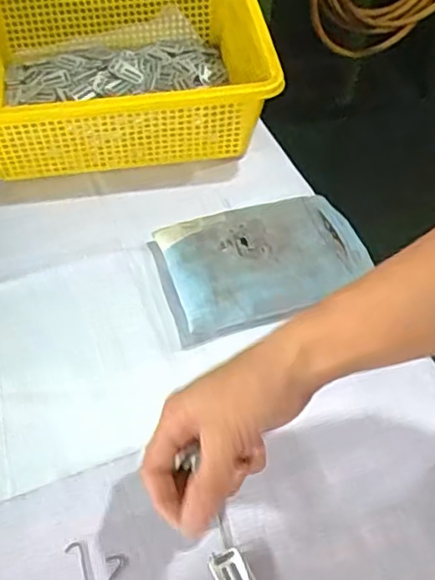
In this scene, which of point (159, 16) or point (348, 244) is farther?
point (159, 16)

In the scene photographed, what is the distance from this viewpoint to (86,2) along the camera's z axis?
70.2 cm

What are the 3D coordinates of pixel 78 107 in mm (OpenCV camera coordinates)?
(-119, -156, 540)

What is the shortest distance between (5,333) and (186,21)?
17.58 inches

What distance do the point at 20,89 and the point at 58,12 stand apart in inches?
3.91

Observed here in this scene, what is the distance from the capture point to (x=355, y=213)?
1948 mm

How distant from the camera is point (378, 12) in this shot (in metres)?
1.460

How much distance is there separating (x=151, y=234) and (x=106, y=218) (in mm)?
55

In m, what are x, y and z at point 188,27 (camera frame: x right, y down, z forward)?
(-0.034, -0.313, 0.753)

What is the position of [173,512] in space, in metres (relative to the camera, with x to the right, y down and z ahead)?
(-0.025, 0.125, 0.364)

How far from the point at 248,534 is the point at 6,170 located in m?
0.397

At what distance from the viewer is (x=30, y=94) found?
0.690 meters

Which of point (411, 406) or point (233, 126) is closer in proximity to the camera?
point (411, 406)

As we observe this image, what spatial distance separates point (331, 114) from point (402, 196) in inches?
15.03

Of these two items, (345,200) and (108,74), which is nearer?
(108,74)

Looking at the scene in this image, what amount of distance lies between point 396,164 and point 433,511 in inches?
62.62

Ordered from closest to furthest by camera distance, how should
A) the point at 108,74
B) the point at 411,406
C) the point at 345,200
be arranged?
the point at 411,406 < the point at 108,74 < the point at 345,200

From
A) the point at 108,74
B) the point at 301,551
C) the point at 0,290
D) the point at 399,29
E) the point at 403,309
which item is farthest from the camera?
the point at 399,29

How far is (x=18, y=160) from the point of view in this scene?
601 mm

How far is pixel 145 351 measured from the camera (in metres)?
0.511

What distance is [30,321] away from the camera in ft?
1.713

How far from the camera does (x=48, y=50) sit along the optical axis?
71.7 cm

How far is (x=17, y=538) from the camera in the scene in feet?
1.393
